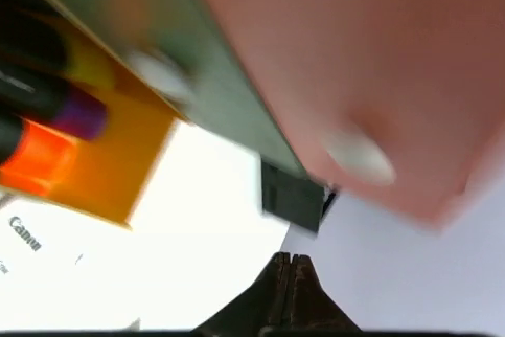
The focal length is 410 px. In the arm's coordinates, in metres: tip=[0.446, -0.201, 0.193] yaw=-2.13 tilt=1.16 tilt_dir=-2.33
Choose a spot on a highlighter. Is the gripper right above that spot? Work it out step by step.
Highlighter: at (39, 96)
Going straight down, the gripper lands: left of the picture
Offset right in the picture ≈ 0.030 m
Offset up in the picture ≈ -0.008 m
Picture right, in the arm's axes = (cos(yaw), sin(yaw)) = (cos(-2.13), sin(-2.13)) = (-0.531, -0.848)
Picture up, in the arm's axes = (-sin(yaw), cos(yaw)) = (0.848, -0.531)
Move = offset right * picture right + offset up * picture up = 0.030 * (-0.531, -0.848) + (-0.008) * (0.848, -0.531) = (-0.023, -0.021) m
Goal = tip + move = (0.446, -0.201) + (-0.023, -0.021) = (0.423, -0.222) m
Length of the move = sqrt((-0.023)^2 + (-0.021)^2) = 0.031 m
Lined up (within 0.02 m)? 0.031 >= 0.02, so no
